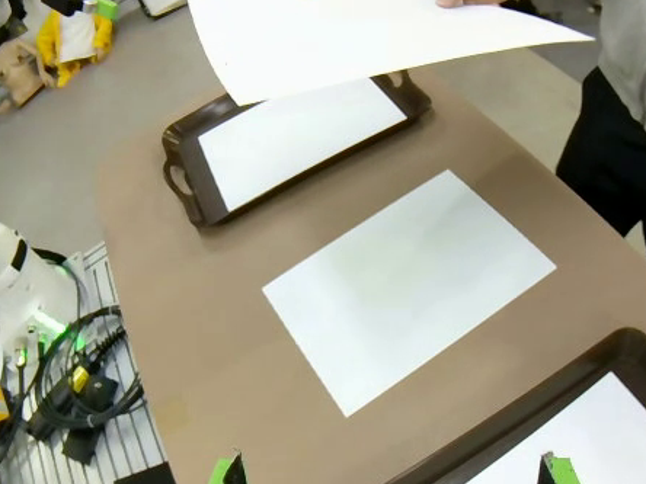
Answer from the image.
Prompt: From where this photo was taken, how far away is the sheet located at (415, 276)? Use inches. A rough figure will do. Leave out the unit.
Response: 24

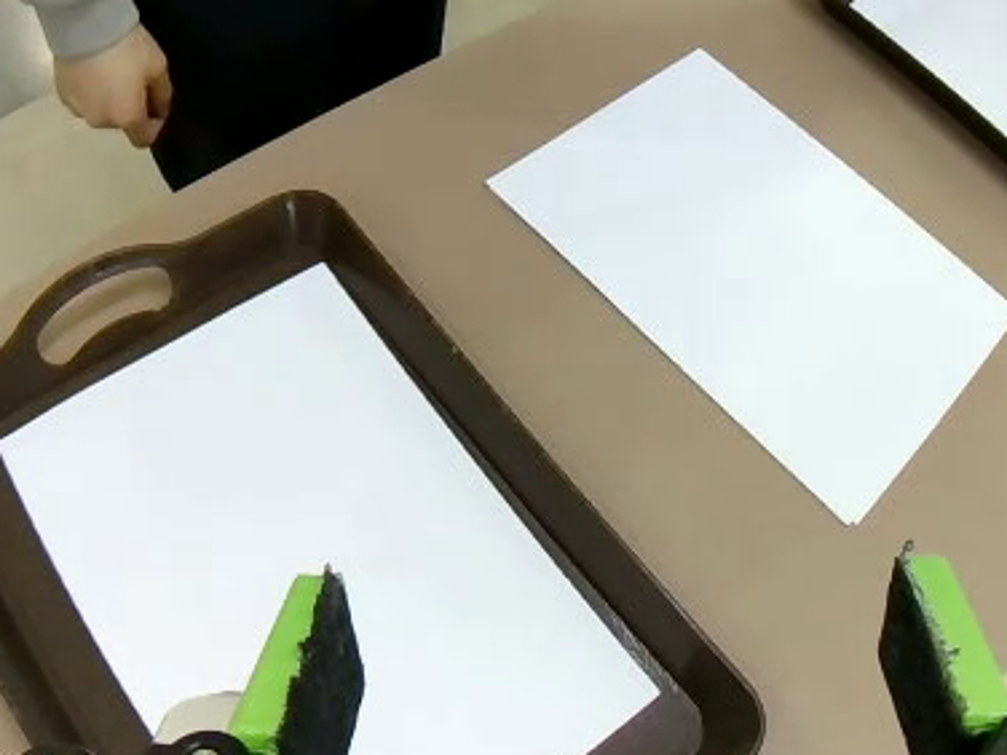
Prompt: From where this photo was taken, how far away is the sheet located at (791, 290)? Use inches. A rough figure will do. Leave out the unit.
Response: 23

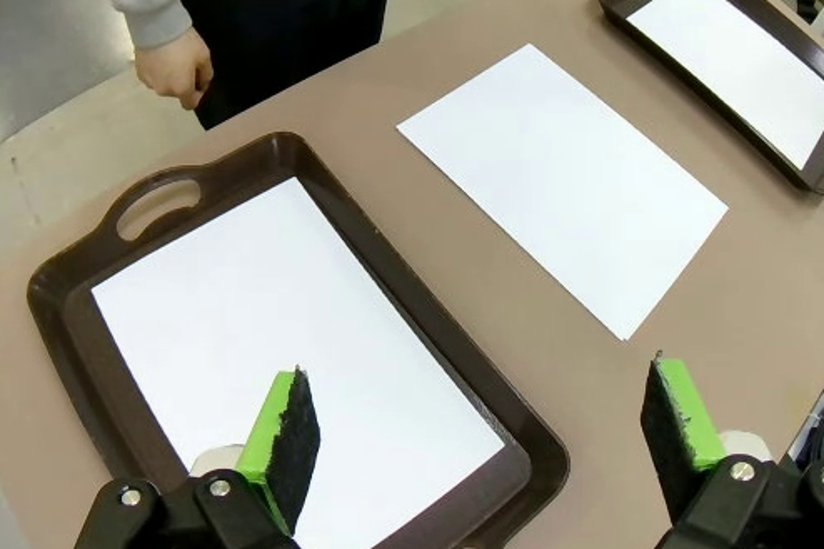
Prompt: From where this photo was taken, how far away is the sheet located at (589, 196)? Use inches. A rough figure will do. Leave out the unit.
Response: 23

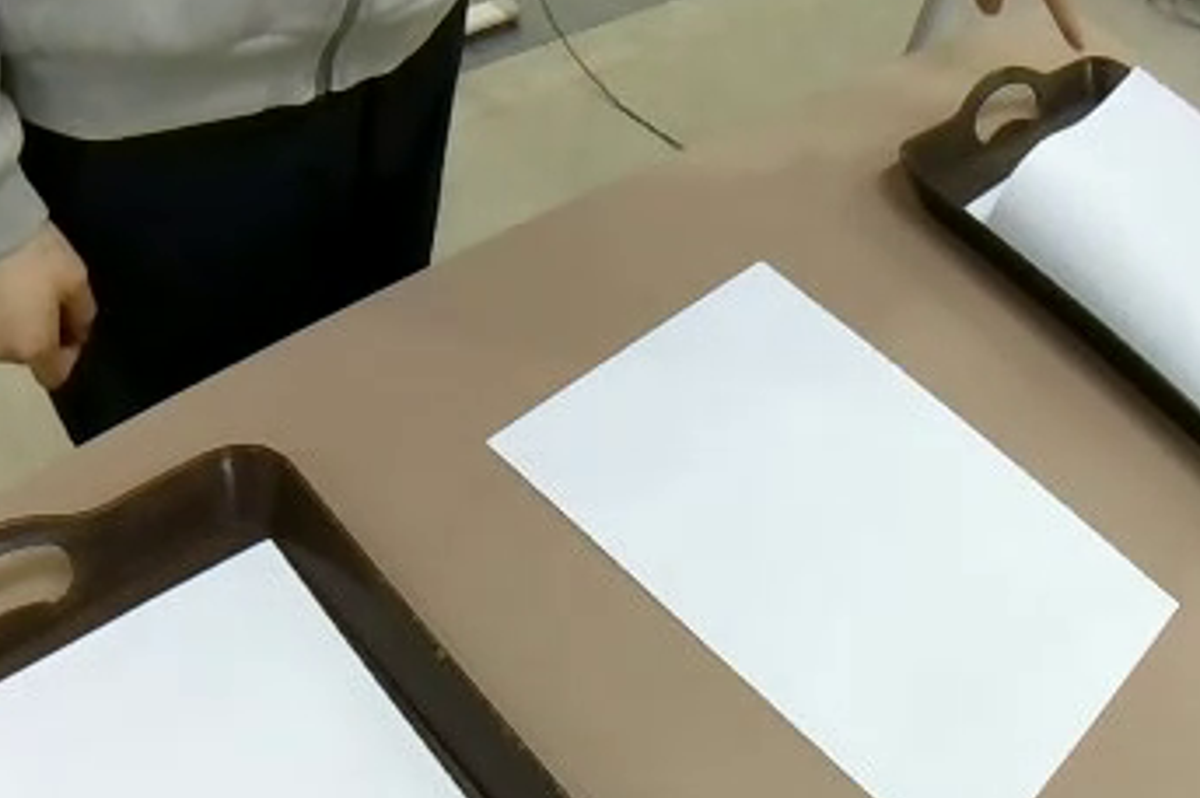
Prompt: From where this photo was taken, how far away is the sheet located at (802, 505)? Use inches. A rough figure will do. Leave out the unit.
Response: 24

